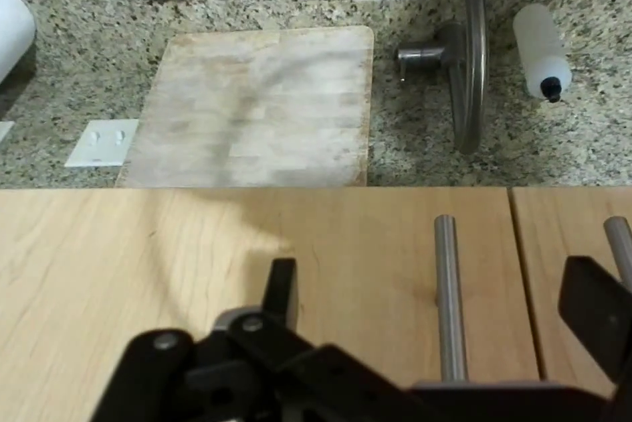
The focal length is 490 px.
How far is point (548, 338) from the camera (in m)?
0.256
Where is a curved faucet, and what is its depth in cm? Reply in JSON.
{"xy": [474, 74], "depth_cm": 54.4}
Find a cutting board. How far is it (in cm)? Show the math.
Pixel: (257, 108)
Edges: (143, 107), (370, 106)
Span in pixels = √((370 - 143)² + (107 - 106)²) = 227 px
Physical span ≈ 37.9 cm
Depth = focal length × physical span / span in pixels = 490 × 37.9 / 227 = 81.8 cm
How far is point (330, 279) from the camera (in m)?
0.291
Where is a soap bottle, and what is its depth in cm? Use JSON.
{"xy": [540, 50], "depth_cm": 74.5}
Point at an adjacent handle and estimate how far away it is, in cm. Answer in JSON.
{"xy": [630, 261], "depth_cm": 24.6}
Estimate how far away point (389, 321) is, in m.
0.270
